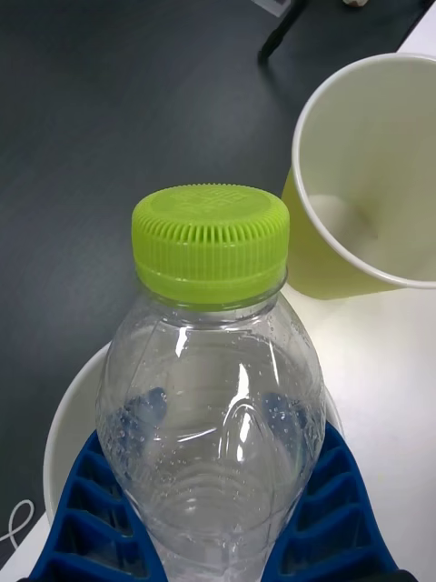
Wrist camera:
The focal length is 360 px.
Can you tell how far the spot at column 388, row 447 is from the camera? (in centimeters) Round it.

Approx. 47 cm.

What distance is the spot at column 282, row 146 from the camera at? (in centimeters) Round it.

Approx. 131 cm.

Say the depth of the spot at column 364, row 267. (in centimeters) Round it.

Approx. 28 cm.

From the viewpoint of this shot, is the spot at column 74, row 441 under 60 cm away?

Yes.

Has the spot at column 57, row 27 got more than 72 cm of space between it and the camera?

Yes.

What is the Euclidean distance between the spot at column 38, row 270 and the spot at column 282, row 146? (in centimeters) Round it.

Approx. 97 cm.

